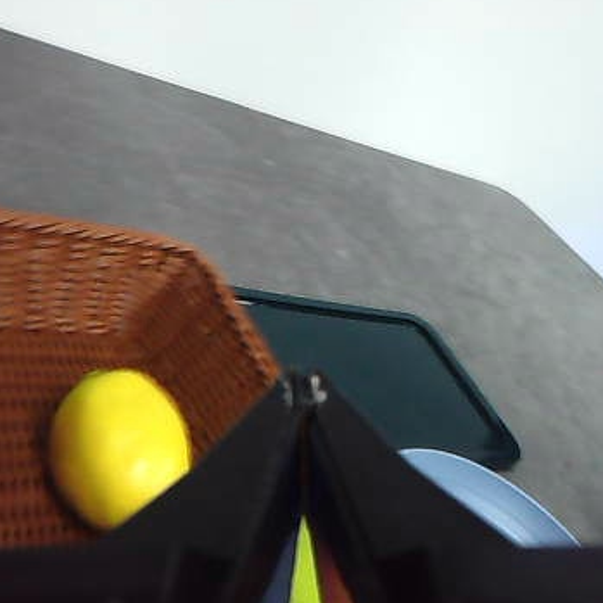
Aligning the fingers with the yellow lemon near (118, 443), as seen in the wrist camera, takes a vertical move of 0.120m down.
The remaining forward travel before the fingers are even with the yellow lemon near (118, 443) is 0.157m.
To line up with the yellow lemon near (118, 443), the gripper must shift left.
